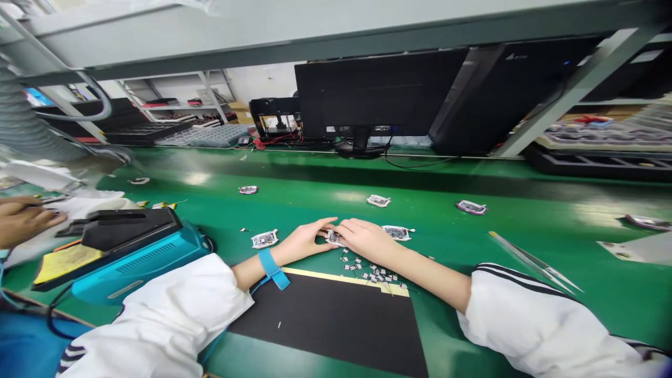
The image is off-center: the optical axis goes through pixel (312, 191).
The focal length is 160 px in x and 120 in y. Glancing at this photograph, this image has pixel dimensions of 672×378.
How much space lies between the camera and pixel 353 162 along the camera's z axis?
0.665 metres

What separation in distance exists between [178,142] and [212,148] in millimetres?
220

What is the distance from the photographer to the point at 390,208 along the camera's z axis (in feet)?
1.296

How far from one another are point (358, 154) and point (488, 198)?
1.383 ft

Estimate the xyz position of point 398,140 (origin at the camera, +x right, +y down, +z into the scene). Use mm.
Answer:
(349, -276, 662)

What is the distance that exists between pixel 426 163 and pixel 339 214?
1.437ft

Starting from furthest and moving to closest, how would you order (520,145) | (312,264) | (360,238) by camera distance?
(520,145) → (312,264) → (360,238)

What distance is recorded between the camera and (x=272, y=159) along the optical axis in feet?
2.961

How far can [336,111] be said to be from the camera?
55.3cm

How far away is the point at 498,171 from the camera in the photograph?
1.864ft

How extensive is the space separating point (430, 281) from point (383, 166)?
20.34 inches

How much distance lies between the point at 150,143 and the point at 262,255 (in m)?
1.100

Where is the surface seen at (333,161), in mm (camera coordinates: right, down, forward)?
(90, -173, 700)

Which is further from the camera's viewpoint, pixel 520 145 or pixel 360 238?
pixel 520 145

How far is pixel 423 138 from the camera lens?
66.7cm

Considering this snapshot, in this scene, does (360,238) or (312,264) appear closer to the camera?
(360,238)

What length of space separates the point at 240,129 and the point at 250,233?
839 mm

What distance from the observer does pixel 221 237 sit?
1.139 feet

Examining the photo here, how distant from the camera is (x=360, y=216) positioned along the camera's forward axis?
0.374 metres

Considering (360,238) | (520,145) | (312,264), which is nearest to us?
(360,238)

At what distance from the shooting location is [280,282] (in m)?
0.254

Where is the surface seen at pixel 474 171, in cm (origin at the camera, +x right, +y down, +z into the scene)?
(57.6, -9.7, 58.0)
